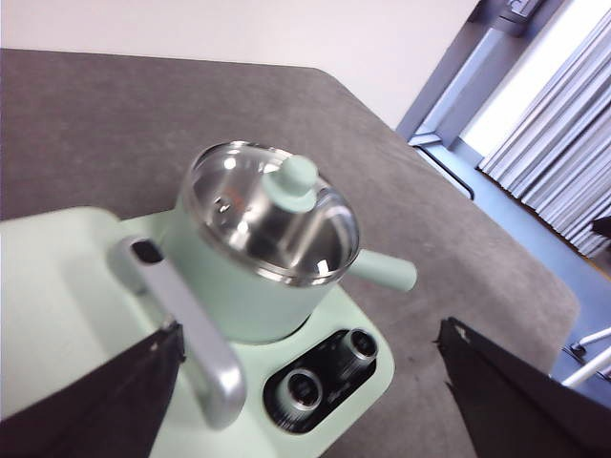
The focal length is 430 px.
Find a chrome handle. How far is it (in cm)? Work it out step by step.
Position in the image: (136, 260)
Endpoints: (127, 237), (238, 414)
Size in the image = sqrt((238 - 127)^2 + (414 - 237)^2) = 209 px
Actual size ≈ 13.8 cm
Distance = focal length * actual size / size in the image = 430 * 13.8 / 209 = 28.4 cm
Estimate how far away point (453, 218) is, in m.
0.842
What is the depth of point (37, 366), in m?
0.250
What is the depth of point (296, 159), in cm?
34.8
